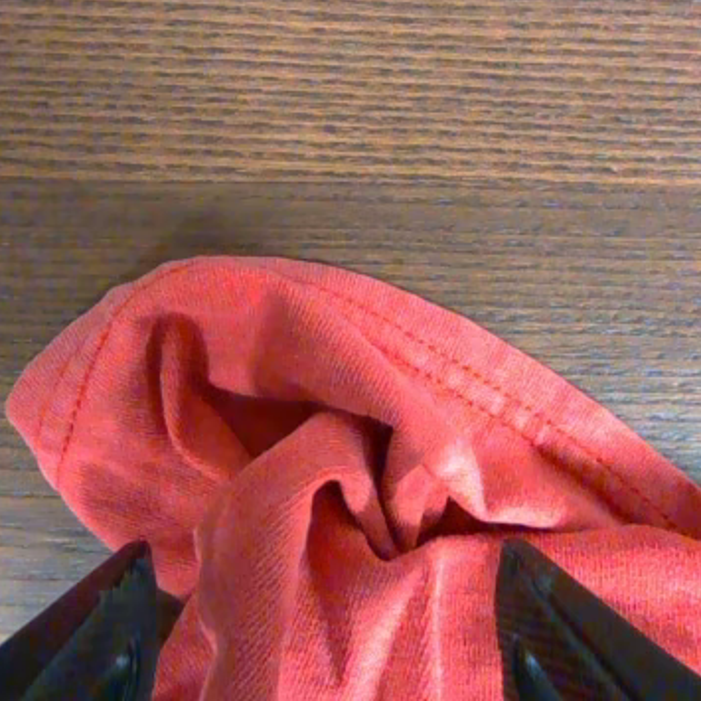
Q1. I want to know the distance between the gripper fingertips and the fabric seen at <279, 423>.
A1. Approximately 3.7 centimetres

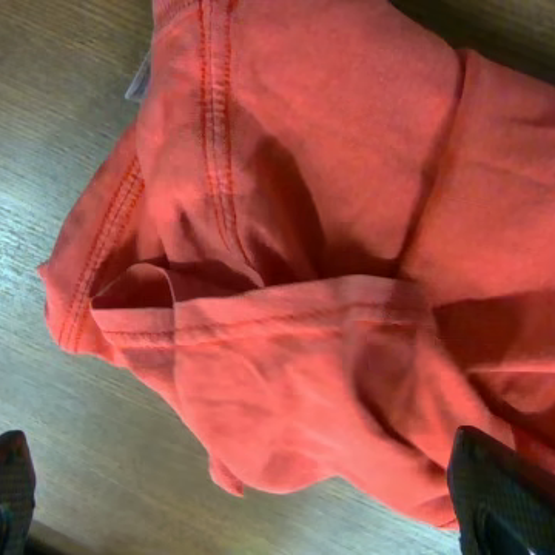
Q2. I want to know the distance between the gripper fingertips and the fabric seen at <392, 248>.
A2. Approximately 10.2 centimetres

